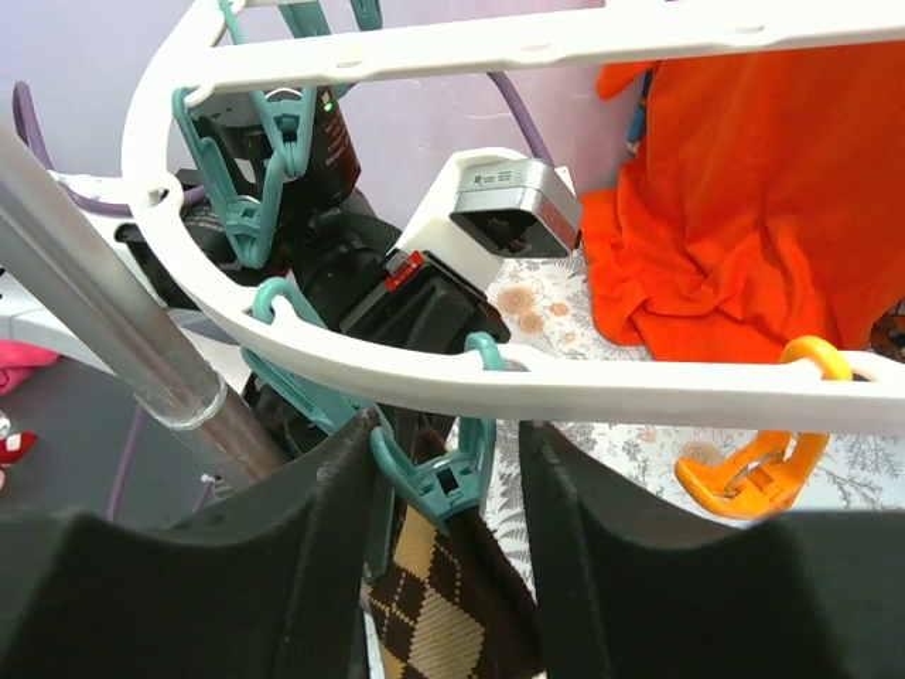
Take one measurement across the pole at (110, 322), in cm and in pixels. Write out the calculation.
Physical span ≈ 2.0 cm
Endpoints: (86, 344), (146, 292)
Span in the image = √((146 - 86)² + (344 - 292)²) = 79 px
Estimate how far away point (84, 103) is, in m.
0.571
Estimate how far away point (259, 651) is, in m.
0.052
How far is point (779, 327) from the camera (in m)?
0.565
